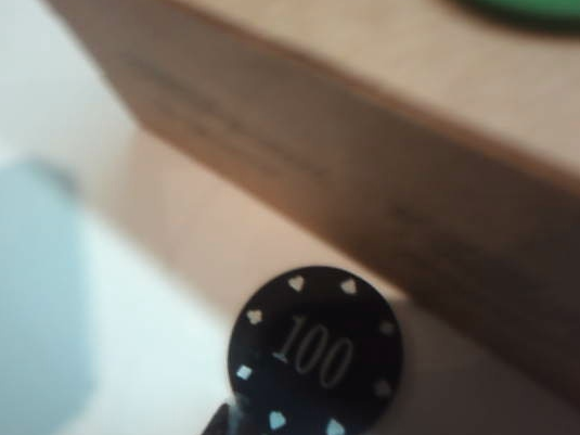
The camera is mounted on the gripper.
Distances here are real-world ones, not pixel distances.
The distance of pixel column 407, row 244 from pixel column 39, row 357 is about 3.8 inches.
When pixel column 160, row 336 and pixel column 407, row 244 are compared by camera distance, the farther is pixel column 160, row 336.
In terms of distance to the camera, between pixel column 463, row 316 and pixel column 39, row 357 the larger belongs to pixel column 39, row 357.
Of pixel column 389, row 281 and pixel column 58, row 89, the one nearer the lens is pixel column 389, row 281.
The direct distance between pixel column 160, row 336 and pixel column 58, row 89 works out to 3.7 inches.
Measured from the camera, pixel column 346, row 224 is 3.7 inches away.
